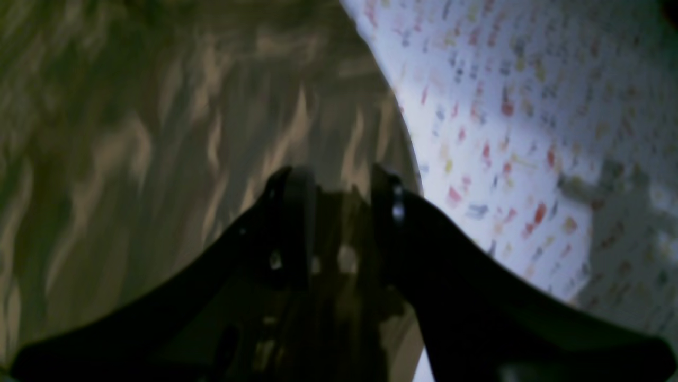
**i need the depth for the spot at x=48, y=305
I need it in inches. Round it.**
7 inches.

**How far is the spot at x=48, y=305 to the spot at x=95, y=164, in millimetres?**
91 millimetres.

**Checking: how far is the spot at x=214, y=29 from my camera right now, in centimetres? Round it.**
24 centimetres.

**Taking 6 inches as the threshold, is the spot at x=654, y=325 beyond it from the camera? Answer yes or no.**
Yes.

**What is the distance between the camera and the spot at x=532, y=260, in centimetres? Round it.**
25 centimetres.

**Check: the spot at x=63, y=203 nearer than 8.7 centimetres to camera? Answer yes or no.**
No.

